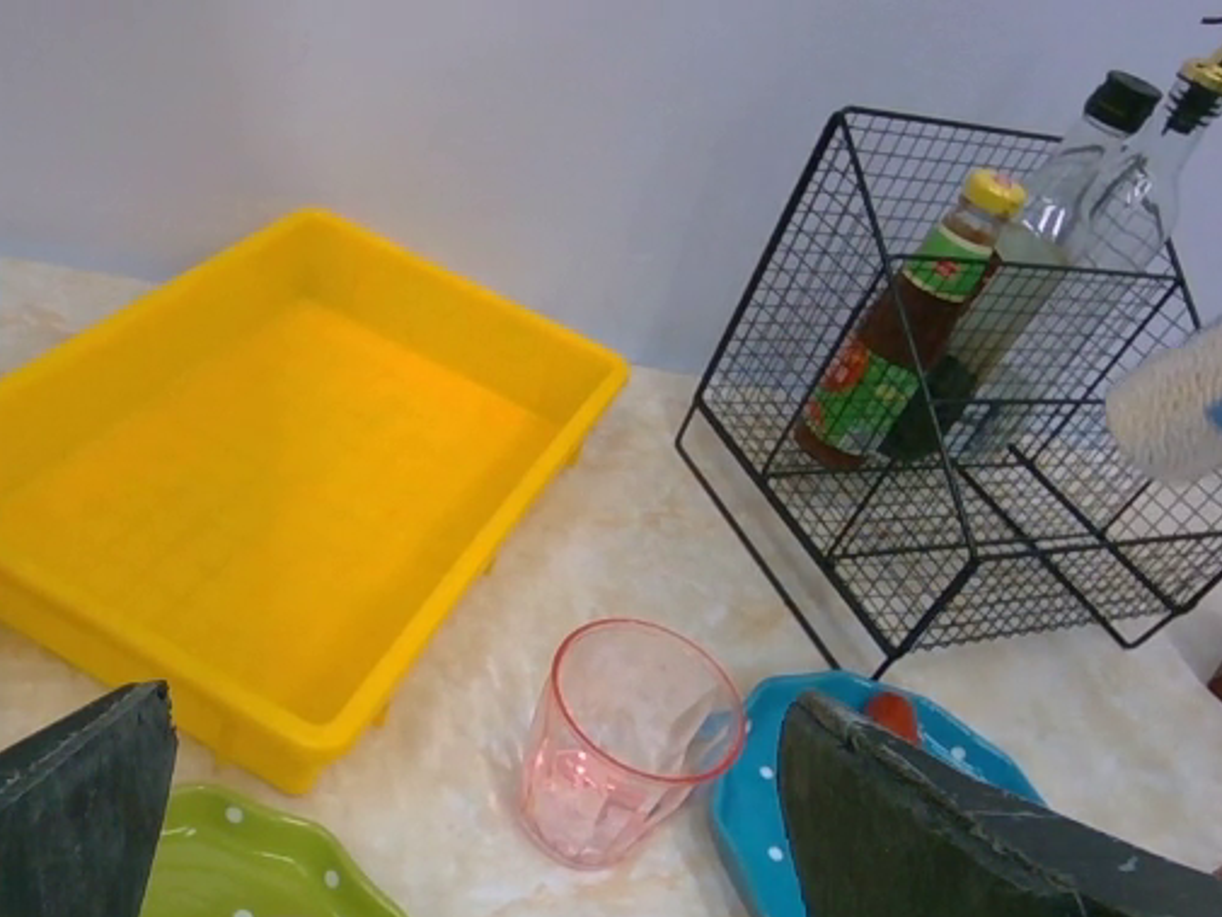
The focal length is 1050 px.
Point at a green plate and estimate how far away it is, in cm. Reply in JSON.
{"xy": [252, 864], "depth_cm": 41.8}
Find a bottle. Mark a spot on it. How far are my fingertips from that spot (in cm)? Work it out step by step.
Where the fingertips would meet: pixel (463, 717), depth ≈ 14.9 cm
Bottle: pixel (865, 388), depth ≈ 64.3 cm
Ahead = object depth - fingertip depth = 64.3 - 14.9 = 49.4 cm
Right of the fingertips ≈ 24.8 cm
Down from the fingertips ≈ -13.9 cm
Straight-line distance = √(ahead² + right² + down²) = √(49.4² + 24.8² + (-13.9)²) = 57.0 cm
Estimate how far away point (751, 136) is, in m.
0.698
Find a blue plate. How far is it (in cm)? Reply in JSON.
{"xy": [751, 835], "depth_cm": 49.2}
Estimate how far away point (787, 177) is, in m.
0.721
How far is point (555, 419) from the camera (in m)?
0.695
